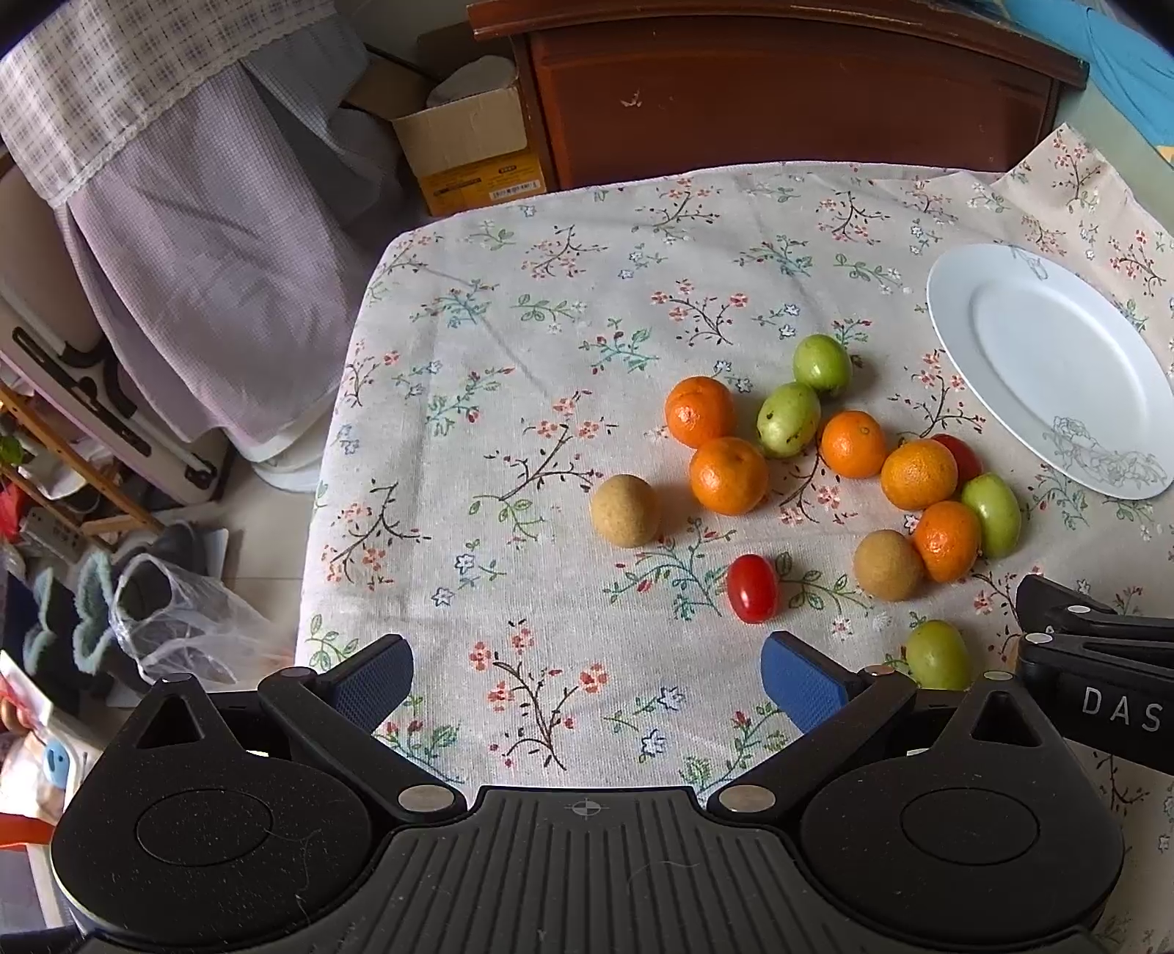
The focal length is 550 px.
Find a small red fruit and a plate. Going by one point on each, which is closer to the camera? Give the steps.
Small red fruit: at (752, 584), depth ≈ 19.4 cm
Plate: at (1037, 343), depth ≈ 24.2 cm
Depths: 19.4 < 24.2
Closer: small red fruit
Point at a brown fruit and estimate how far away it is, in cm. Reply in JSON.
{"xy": [886, 564], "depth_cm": 18.2}
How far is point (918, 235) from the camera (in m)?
0.30
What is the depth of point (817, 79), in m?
0.28
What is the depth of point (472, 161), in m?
0.45
